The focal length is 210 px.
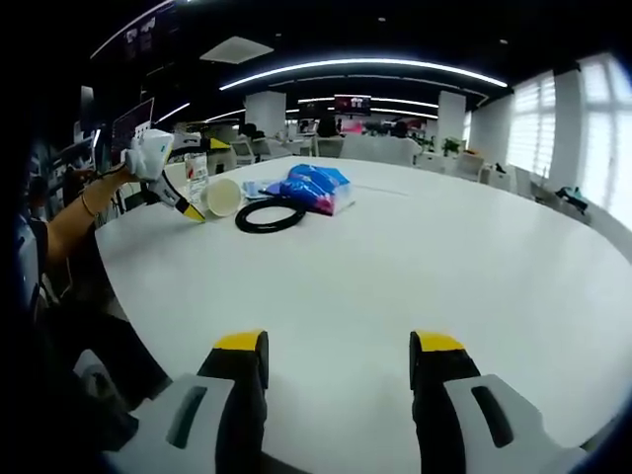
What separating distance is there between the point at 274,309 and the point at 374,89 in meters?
6.397

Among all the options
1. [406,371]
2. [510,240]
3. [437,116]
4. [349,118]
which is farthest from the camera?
[437,116]

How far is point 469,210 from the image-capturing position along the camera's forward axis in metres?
0.473

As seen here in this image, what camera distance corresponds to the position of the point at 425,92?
4.412 meters

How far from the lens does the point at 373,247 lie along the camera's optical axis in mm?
285

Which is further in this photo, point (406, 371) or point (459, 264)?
point (459, 264)

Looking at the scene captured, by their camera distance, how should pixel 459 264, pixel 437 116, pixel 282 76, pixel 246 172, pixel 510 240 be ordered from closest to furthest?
pixel 459 264 < pixel 510 240 < pixel 246 172 < pixel 282 76 < pixel 437 116

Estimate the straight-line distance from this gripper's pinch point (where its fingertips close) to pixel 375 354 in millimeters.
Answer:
40

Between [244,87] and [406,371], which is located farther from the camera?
[244,87]

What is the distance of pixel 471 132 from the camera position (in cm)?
444.9

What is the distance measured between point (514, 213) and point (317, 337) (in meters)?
0.740

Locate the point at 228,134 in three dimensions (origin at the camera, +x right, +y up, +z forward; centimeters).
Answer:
(-314.6, 312.2, 498.2)

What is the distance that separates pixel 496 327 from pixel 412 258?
14.3 centimetres

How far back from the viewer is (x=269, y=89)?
15.030 feet

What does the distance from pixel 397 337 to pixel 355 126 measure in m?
3.629

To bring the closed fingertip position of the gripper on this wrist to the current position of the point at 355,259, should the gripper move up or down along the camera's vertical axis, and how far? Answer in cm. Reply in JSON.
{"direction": "up", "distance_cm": 3.3}

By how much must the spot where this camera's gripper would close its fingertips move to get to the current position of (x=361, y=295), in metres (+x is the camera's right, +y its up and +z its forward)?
(0.015, 0.001, 0.074)

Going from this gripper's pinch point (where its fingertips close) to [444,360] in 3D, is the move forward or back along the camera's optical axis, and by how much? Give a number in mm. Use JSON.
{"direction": "back", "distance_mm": 55}

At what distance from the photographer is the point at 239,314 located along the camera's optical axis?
0.555ft

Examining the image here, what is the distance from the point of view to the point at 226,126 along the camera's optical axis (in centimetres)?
486.8

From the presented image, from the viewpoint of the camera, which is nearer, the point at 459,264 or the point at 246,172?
the point at 459,264

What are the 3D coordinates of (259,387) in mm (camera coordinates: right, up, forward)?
(-32, -61, 67)

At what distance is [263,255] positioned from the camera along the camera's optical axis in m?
0.257

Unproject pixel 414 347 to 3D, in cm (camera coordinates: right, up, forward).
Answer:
(4.0, -5.4, 9.2)

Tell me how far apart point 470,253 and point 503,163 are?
461.7 cm

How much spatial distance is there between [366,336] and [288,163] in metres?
0.954

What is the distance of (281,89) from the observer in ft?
15.465
